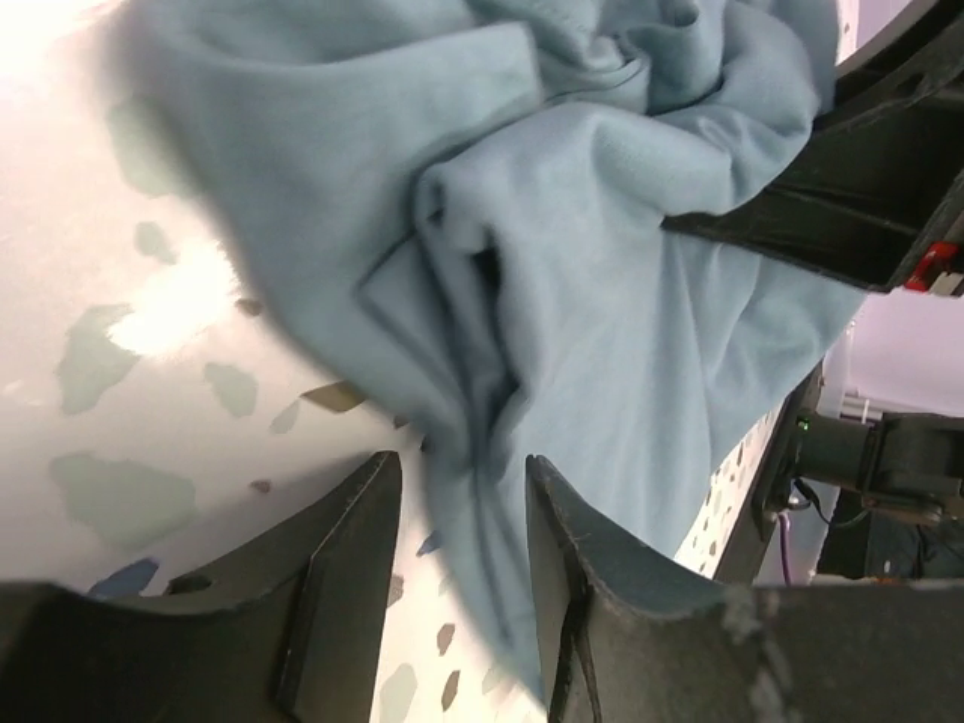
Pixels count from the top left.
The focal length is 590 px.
approach-axis distance from the fingertips to the blue cloth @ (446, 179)	2.5 cm.
